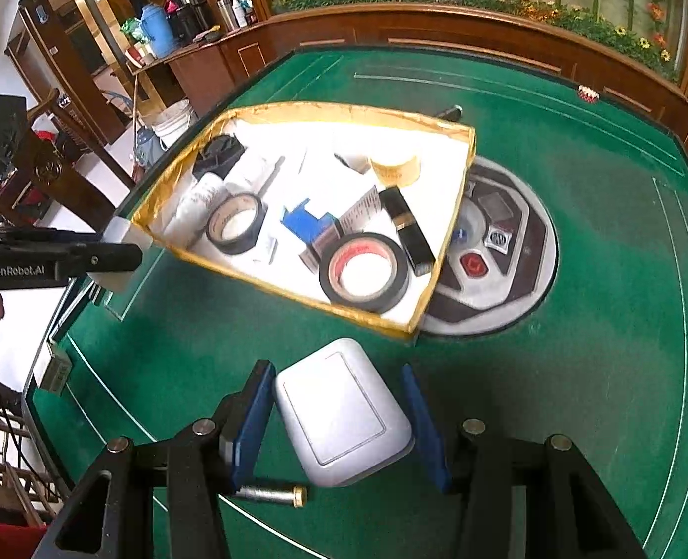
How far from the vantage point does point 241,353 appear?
0.211 metres

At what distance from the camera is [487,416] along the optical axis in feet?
0.527

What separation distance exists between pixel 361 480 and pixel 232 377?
115 millimetres

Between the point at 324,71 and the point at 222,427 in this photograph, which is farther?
the point at 324,71

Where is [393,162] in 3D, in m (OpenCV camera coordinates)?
(0.037, -0.088, 0.217)

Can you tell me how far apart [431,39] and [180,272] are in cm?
118.4

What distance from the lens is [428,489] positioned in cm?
14.6

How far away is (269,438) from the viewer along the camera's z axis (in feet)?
0.582

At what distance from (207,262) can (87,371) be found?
0.209 metres

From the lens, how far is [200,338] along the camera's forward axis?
224 millimetres

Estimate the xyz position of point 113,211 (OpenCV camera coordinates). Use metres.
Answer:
(-0.711, -0.217, 0.728)

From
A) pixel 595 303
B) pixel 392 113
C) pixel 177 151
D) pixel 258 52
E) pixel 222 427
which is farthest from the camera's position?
pixel 258 52

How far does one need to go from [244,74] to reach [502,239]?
149.4 centimetres

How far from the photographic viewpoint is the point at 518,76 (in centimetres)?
35.5

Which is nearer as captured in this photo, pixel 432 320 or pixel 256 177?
pixel 432 320

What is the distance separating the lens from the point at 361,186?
0.211 metres

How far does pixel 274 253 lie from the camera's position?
0.800 ft

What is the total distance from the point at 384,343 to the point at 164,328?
19.0cm

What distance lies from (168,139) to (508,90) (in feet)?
6.288

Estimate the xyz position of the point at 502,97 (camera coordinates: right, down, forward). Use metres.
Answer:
(0.219, -0.252, 0.325)

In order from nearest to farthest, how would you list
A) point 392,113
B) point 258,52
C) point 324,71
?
point 392,113 → point 324,71 → point 258,52

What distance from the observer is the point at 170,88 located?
151.8cm
